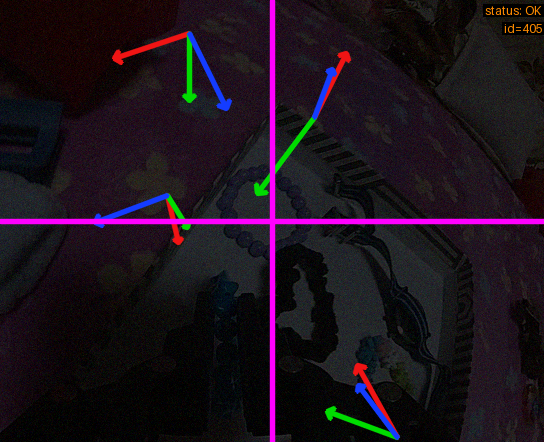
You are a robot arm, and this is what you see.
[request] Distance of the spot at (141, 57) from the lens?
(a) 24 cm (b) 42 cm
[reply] a
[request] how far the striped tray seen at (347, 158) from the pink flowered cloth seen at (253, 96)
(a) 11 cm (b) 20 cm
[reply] a
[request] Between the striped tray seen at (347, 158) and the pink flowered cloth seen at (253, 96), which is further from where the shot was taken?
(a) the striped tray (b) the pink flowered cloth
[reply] b
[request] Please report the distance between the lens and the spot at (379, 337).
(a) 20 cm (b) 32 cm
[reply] a
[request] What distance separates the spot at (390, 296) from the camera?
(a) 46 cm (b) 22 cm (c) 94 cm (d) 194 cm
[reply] b
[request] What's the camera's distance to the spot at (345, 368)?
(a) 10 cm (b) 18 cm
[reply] b
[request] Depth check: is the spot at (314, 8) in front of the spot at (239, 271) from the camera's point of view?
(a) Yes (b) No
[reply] b
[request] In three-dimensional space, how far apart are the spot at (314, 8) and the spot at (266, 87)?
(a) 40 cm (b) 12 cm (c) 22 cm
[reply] a
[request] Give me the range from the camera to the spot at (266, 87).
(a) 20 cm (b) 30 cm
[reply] b
